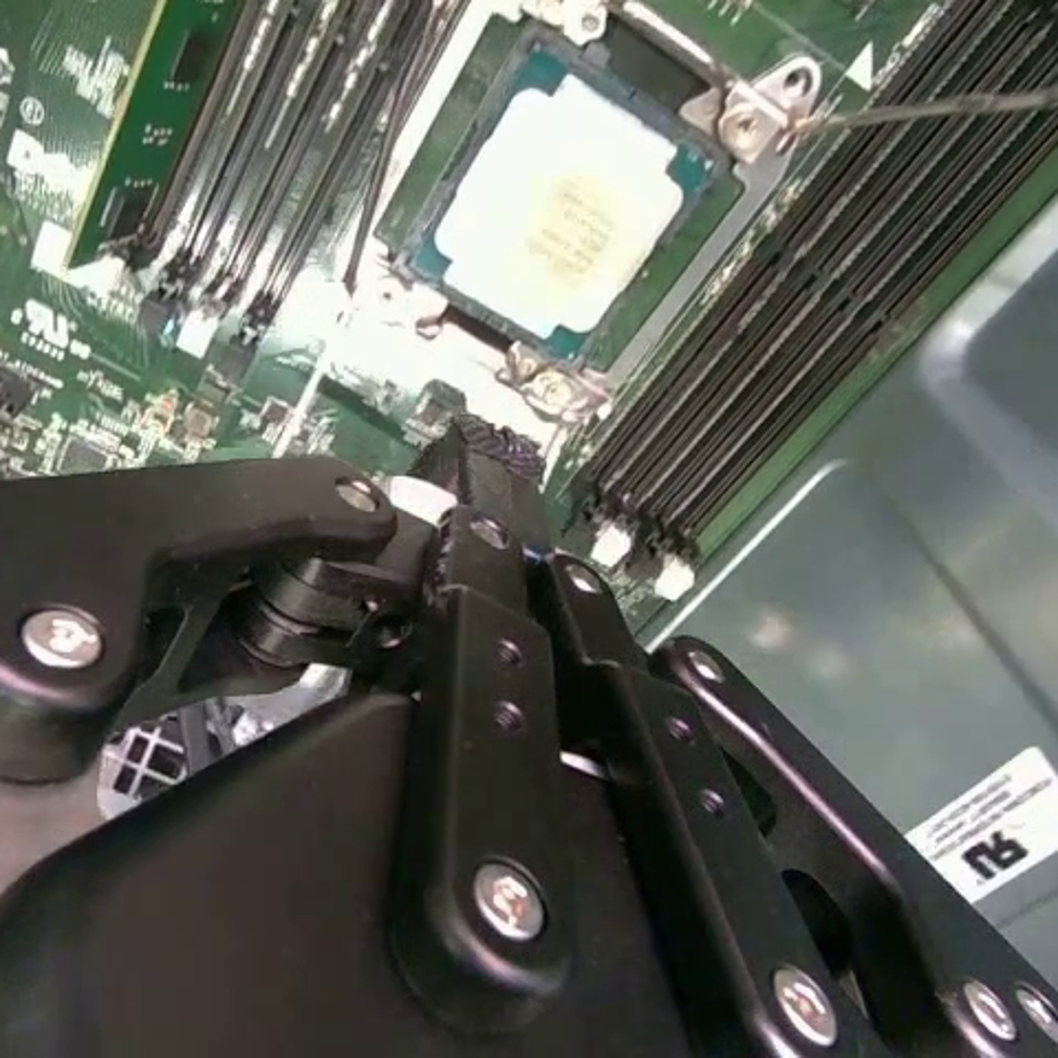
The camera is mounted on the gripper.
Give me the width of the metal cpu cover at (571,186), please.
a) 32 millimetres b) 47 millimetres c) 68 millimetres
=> b
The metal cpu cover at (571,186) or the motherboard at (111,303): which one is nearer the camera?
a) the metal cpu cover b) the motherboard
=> a
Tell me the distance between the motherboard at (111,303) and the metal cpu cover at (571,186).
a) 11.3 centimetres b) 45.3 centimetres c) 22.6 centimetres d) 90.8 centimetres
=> a
